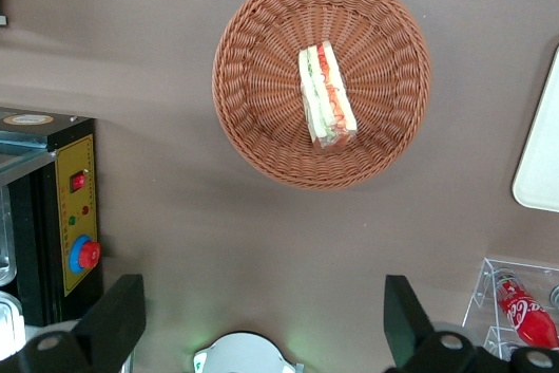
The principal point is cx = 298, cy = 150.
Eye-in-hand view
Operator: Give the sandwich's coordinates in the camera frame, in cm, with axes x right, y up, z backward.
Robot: (3.5, 6.5, -50.4)
